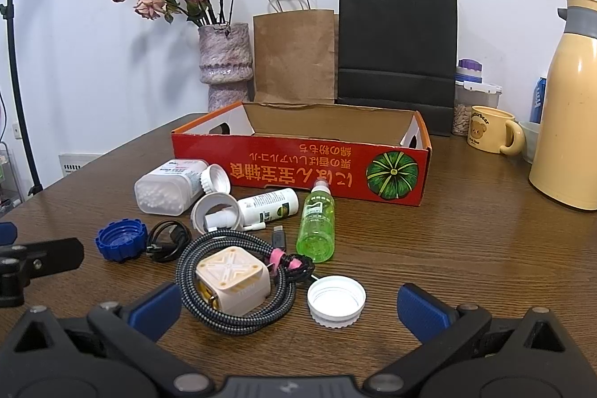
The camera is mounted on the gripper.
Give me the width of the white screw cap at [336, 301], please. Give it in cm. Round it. Close to 4 cm.
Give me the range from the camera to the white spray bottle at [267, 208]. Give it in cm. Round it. The depth is 33 cm.
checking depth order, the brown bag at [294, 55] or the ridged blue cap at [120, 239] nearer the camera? The ridged blue cap is the nearer one.
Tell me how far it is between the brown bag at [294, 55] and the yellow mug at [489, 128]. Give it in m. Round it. I get 0.46 m.
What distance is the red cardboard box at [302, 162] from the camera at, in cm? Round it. The camera is 38 cm from the red cardboard box at [302, 162].
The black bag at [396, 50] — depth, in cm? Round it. 61 cm or so.
